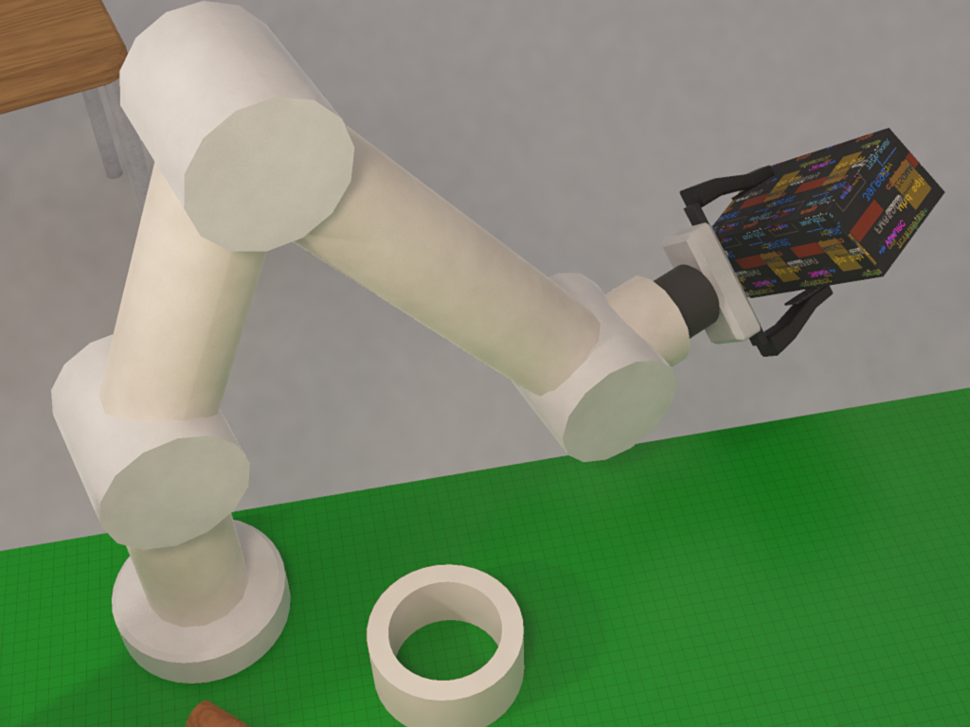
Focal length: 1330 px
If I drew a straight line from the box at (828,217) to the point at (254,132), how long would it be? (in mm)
around 448 mm
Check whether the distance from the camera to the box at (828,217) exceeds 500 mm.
yes
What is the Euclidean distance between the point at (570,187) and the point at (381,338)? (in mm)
around 455 mm
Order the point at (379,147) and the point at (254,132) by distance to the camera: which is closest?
the point at (254,132)
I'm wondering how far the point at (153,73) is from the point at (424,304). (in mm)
around 209 mm
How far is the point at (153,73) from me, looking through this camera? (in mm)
around 674 mm
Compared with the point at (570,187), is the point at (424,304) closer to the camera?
yes
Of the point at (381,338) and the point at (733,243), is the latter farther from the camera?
no
